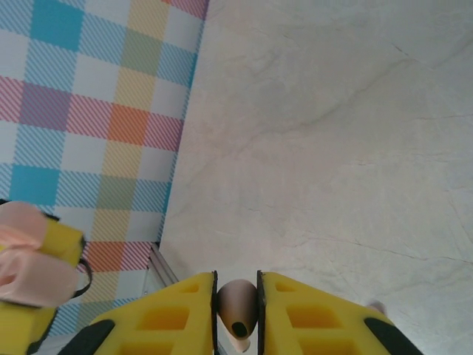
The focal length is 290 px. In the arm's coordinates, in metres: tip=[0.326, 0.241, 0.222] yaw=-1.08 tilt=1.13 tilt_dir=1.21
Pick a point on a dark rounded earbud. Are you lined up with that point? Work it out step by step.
Dark rounded earbud: pixel (236, 309)
Where the gripper would land, going straight down: (237, 288)
Offset right in the image ≈ 0.007 m
Offset up in the image ≈ -0.005 m
Image right, in the arm's axes = (cos(yaw), sin(yaw)) = (cos(-1.08), sin(-1.08)) = (0.471, -0.882)
Image up, in the arm's axes = (-sin(yaw), cos(yaw)) = (0.882, 0.471)
Move = offset right × image right + offset up × image up = 0.007 × (0.471, -0.882) + (-0.005) × (0.882, 0.471) = (-0.001, -0.009) m
Target = tip + move = (0.326, 0.241) + (-0.001, -0.009) = (0.325, 0.232) m
Distance to move = √((-0.001)² + (-0.009)²) = 0.009 m
Lined up (within 0.02 m)? 0.009 < 0.02, so yes
